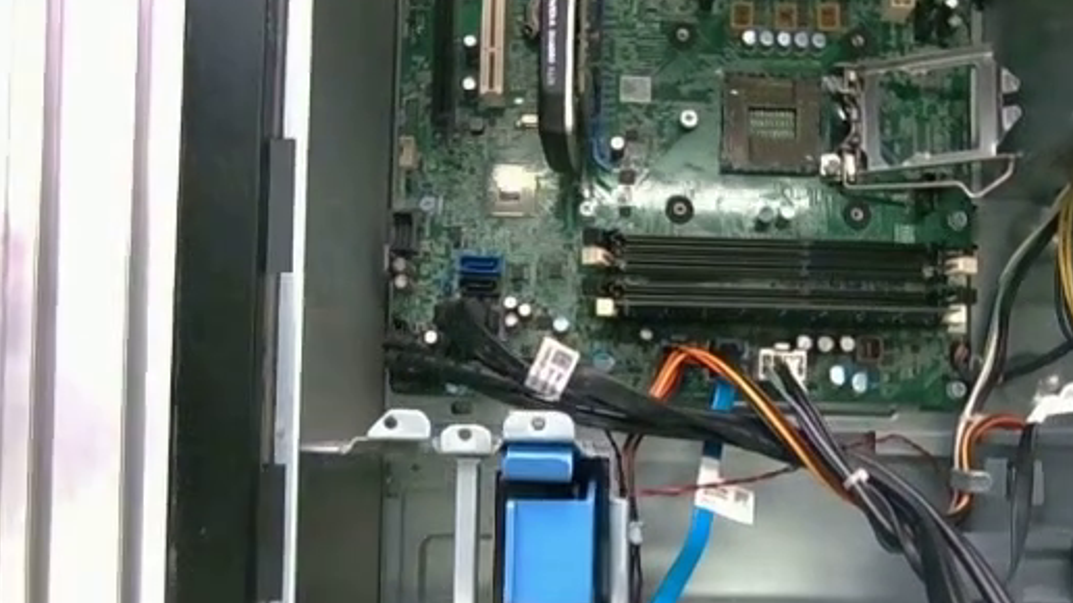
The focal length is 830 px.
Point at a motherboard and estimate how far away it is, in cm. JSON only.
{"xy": [691, 123], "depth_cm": 34.5}
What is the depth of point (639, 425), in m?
0.286
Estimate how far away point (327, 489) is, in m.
0.281
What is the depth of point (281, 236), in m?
0.191
